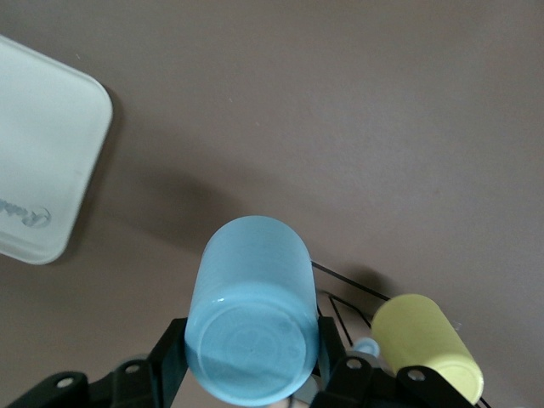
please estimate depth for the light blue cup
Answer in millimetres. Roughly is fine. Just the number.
126
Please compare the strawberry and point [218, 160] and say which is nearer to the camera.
no strawberry visible
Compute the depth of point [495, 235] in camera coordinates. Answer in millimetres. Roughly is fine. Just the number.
406
